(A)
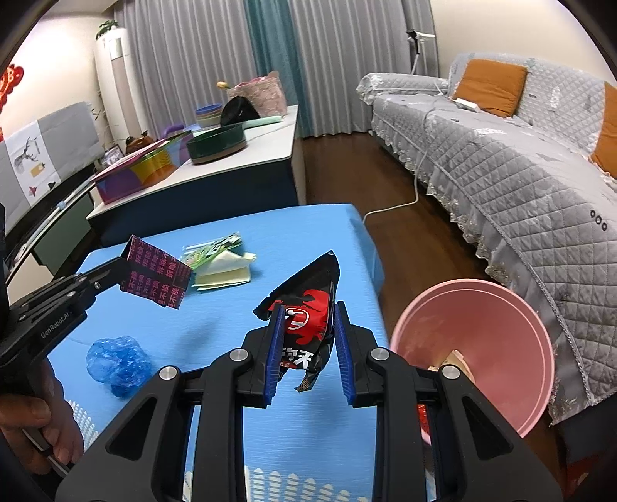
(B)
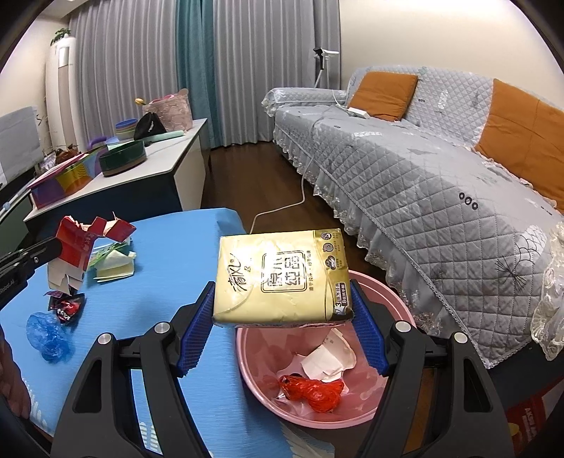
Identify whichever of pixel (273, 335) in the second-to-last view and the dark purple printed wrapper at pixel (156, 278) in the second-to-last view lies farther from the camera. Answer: dark purple printed wrapper at pixel (156, 278) in the second-to-last view
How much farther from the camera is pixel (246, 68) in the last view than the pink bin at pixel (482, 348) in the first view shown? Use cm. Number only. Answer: 136.3
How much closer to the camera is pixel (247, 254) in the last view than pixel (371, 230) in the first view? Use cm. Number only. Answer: 76.9
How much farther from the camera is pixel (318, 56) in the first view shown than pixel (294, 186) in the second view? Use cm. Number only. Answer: 27.1
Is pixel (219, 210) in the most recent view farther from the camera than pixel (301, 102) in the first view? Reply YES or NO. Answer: NO
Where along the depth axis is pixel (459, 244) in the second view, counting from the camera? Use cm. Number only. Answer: 31.6
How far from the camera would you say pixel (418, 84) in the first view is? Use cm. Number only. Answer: 126.4
